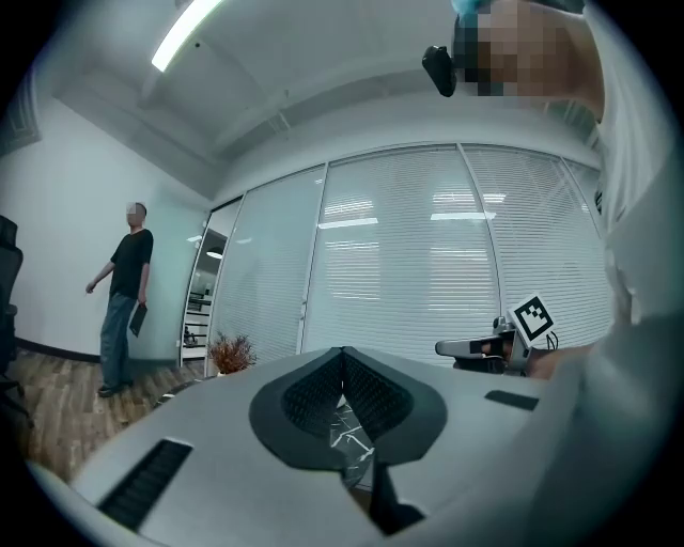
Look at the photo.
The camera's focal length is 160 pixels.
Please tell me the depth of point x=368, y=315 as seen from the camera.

I'd say 83.9 centimeters.

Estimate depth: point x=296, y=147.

Approximately 153.3 centimeters.

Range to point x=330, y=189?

I'd estimate 117.2 centimeters.

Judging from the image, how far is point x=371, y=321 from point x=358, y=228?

roughly 56.6 centimeters

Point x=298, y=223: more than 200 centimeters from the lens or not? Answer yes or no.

no

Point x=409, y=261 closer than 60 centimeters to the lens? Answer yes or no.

no

